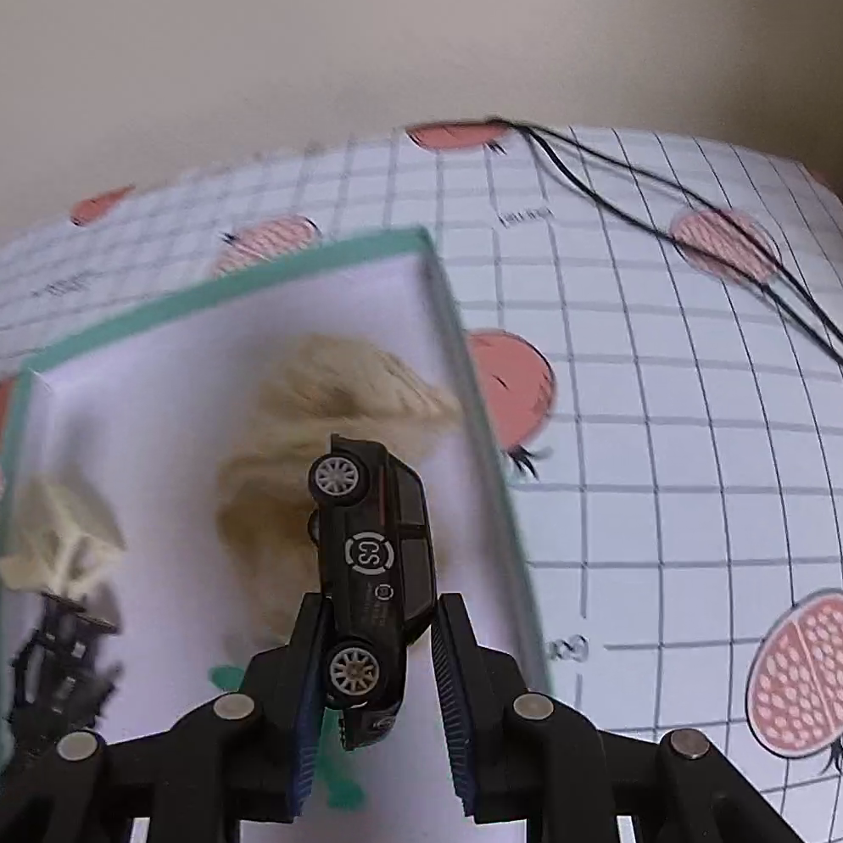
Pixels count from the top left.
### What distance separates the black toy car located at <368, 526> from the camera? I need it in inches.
4.6 in

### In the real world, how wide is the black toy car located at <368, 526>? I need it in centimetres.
2.5 cm

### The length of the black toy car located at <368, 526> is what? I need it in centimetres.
6.7 cm

